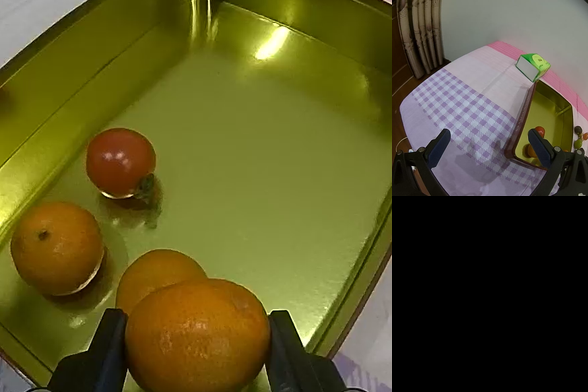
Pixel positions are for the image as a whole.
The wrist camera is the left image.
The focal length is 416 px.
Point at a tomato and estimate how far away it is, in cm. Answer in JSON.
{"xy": [119, 161], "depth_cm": 17.0}
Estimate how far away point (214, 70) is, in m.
0.225
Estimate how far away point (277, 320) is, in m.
0.109
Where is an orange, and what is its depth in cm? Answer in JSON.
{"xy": [196, 338], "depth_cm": 9.5}
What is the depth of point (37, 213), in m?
0.157
